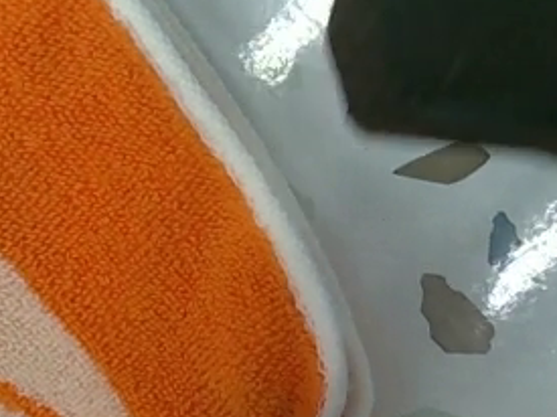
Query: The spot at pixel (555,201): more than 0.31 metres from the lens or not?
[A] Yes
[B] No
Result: [B] No
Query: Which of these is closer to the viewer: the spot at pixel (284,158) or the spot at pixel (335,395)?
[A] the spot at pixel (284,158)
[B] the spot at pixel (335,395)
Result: [B] the spot at pixel (335,395)
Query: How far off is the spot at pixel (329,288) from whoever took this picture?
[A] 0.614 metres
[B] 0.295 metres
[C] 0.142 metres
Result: [C] 0.142 metres
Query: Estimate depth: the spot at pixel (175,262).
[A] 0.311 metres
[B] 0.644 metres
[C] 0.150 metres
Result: [C] 0.150 metres
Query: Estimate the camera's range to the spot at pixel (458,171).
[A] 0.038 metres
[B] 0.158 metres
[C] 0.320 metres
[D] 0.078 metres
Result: [B] 0.158 metres
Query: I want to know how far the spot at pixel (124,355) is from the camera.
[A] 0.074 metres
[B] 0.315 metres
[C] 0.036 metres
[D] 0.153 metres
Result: [D] 0.153 metres
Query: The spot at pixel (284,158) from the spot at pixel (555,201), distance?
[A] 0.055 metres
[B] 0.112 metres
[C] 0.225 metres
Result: [A] 0.055 metres
